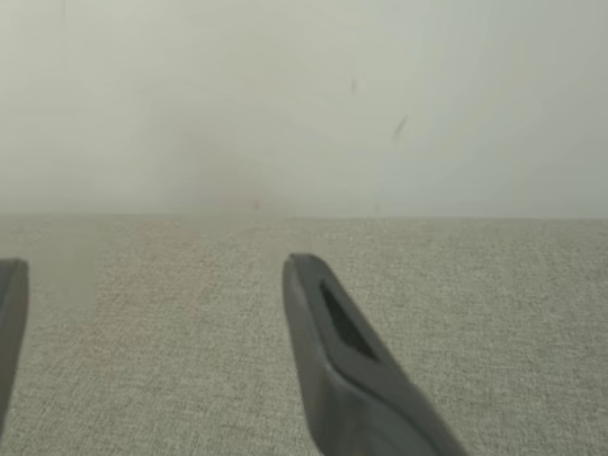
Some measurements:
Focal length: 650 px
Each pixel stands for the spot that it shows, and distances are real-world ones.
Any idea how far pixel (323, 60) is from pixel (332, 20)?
30 millimeters
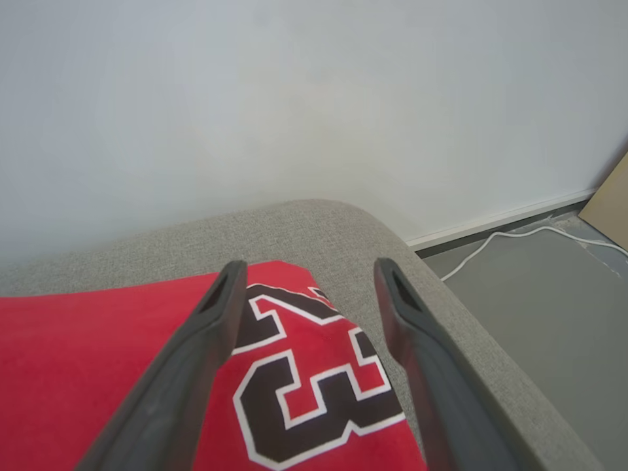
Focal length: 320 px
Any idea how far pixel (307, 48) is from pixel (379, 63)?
90 millimeters
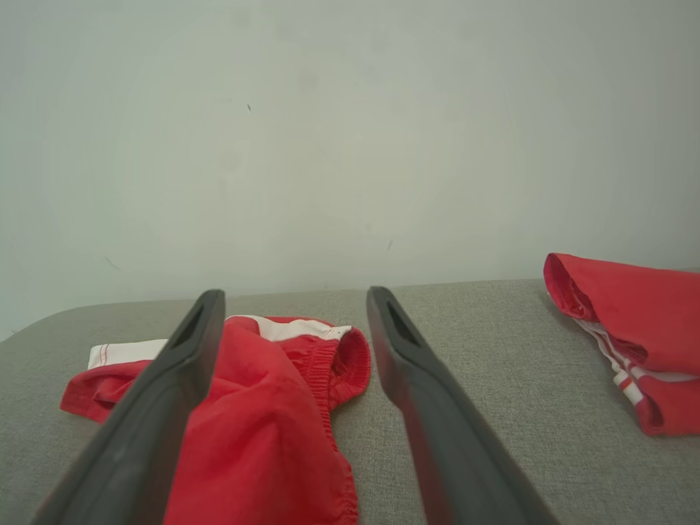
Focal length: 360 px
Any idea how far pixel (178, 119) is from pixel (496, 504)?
628 millimeters
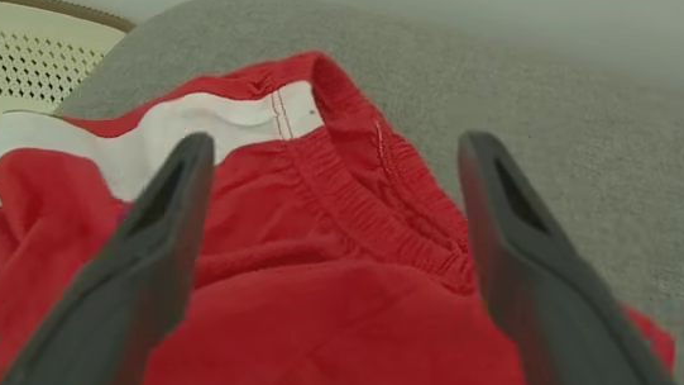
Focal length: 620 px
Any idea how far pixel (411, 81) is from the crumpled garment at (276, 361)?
162 millimeters
